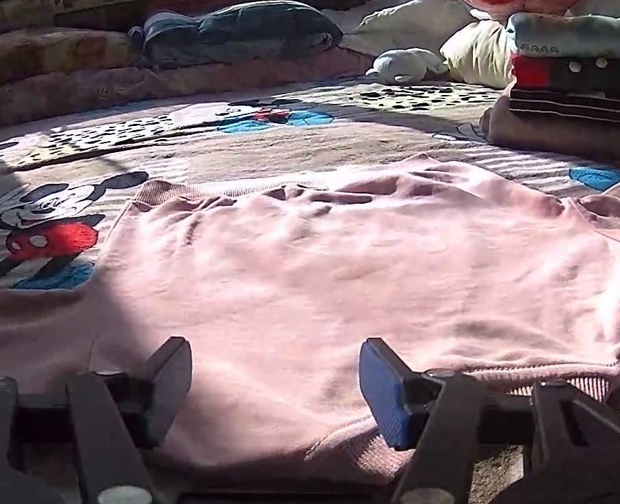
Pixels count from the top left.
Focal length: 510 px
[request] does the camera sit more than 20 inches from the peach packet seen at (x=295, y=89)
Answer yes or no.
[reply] I can't answer that: there isn't a peach packet in the photo.
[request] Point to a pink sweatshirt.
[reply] (x=378, y=261)
